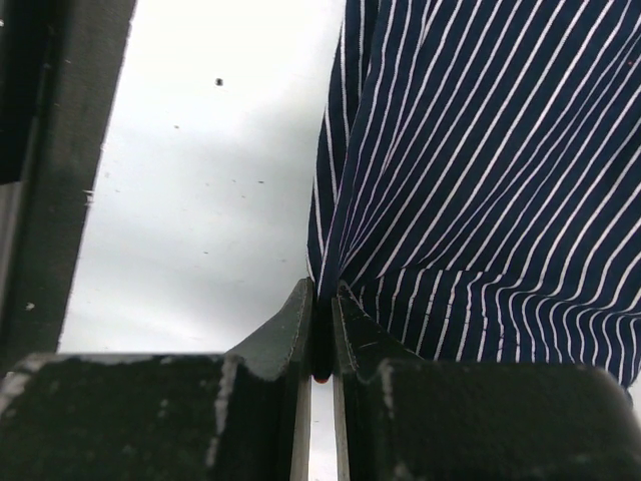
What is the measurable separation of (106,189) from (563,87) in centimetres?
16.7

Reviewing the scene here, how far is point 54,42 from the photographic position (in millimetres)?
136

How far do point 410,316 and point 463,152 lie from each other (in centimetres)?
6.5

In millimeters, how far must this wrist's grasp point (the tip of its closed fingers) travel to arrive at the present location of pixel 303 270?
10

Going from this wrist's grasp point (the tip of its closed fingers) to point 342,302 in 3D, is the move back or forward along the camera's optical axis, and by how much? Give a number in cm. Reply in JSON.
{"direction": "back", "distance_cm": 3.4}

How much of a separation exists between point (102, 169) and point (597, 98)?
0.18 m

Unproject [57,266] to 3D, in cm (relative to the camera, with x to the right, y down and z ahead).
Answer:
(-10.7, 0.9, 15.4)

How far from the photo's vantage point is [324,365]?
4.99 inches

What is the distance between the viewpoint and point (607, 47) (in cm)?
13.4

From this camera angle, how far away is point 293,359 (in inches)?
2.98

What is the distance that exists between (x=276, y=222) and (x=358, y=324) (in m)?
0.06

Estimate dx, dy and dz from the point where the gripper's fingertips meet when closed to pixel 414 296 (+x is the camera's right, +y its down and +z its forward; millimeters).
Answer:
(36, 4, 4)

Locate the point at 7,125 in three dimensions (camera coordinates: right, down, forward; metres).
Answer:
(-0.112, -0.041, 0.136)

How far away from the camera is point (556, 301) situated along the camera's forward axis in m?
0.16

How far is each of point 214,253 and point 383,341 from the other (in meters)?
0.09

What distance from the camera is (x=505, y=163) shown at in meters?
0.14

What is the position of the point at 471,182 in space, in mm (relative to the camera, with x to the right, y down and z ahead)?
(54, -22, 143)

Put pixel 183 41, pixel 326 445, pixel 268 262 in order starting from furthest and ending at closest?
pixel 326 445 → pixel 268 262 → pixel 183 41

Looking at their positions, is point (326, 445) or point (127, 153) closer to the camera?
point (127, 153)

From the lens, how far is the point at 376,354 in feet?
0.26

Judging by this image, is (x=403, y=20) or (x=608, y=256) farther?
(x=608, y=256)

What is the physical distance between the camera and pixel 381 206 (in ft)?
0.47

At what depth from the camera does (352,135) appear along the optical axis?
13.4cm

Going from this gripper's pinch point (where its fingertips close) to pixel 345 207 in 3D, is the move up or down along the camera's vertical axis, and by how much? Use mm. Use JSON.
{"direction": "up", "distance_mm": 29}

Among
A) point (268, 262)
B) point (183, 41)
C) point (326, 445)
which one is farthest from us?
point (326, 445)

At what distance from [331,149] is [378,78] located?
0.03m

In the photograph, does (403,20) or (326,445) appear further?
(326,445)
